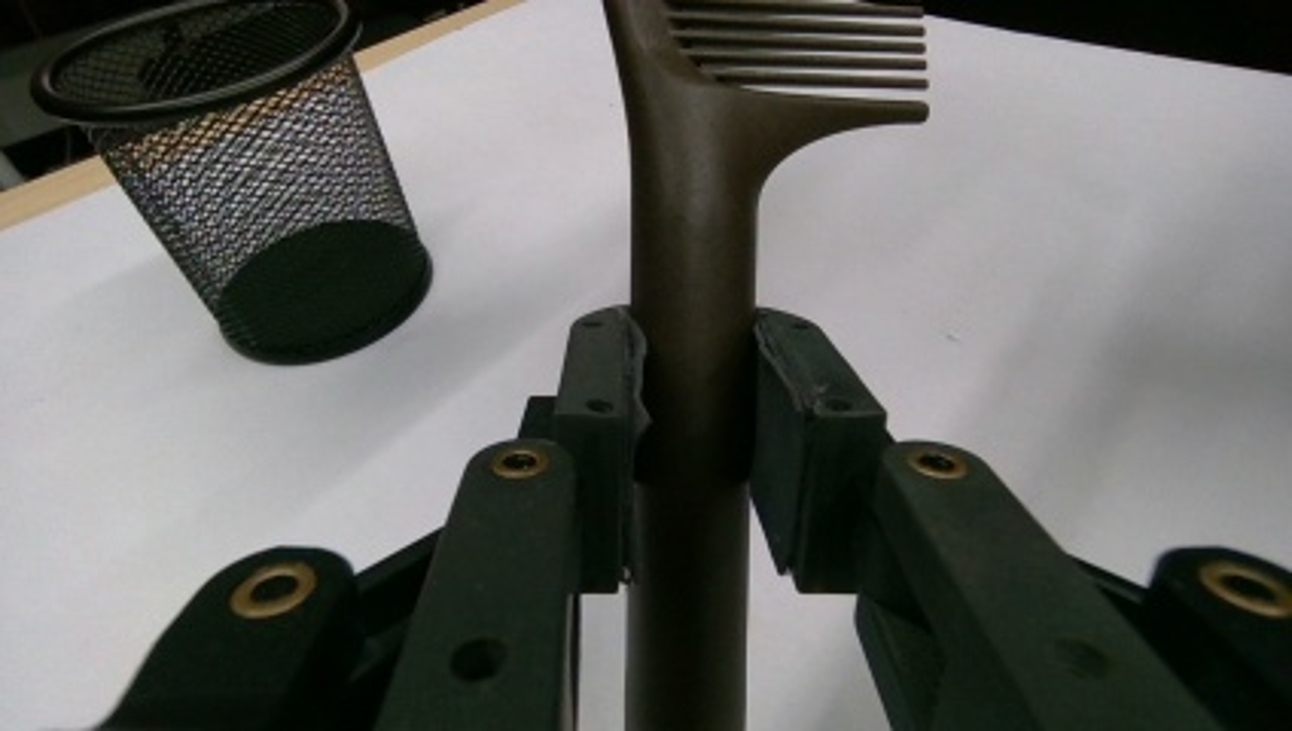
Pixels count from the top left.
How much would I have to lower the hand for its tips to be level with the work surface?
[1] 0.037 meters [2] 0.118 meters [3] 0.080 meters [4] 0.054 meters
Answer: [3]
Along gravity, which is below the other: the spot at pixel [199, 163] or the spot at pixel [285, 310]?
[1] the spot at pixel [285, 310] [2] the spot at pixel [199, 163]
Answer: [1]
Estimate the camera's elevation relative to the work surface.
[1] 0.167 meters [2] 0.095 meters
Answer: [1]
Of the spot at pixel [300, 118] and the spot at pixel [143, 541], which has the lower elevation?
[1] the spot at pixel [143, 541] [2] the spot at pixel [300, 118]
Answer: [1]
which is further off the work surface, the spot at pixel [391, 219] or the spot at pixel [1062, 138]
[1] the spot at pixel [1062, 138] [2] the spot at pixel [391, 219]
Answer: [2]
